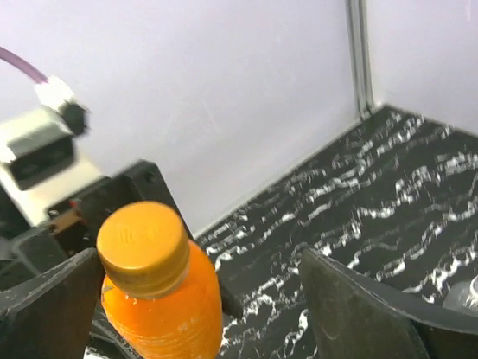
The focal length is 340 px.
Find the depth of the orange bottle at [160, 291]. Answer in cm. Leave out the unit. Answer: 15.1
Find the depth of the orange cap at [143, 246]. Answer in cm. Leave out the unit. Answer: 14.2
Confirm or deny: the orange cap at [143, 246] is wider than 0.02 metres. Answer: yep
